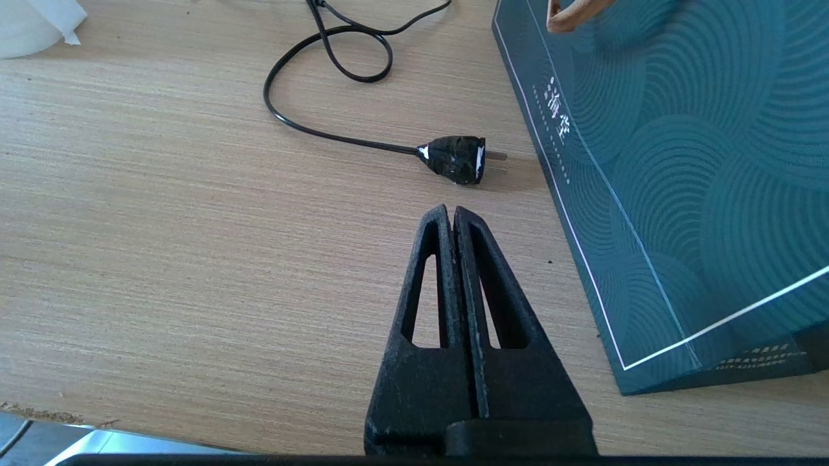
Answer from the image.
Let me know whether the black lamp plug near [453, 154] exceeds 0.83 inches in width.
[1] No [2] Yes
2
